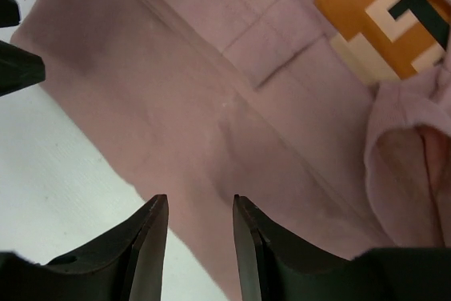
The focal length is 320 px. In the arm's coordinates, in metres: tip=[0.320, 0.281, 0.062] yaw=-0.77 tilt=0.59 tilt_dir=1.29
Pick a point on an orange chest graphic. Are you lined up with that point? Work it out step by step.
Orange chest graphic: at (381, 22)
Where the gripper would land: (225, 164)
Offset right in the image ≈ 0.075 m
Offset up in the image ≈ 0.078 m
Image right, in the arm's axes = (cos(yaw), sin(yaw)) = (cos(-0.77), sin(-0.77)) = (0.718, -0.696)
Image up, in the arm's axes = (-sin(yaw), cos(yaw)) = (0.696, 0.718)
Move = offset right × image right + offset up × image up = 0.075 × (0.718, -0.696) + 0.078 × (0.696, 0.718) = (0.108, 0.004) m
Target = tip + move = (0.320, 0.281) + (0.108, 0.004) = (0.428, 0.285) m
Length of the move = √(0.108² + 0.004²) = 0.108 m
Lined up (within 0.02 m)? 0.108 ≥ 0.02, so no
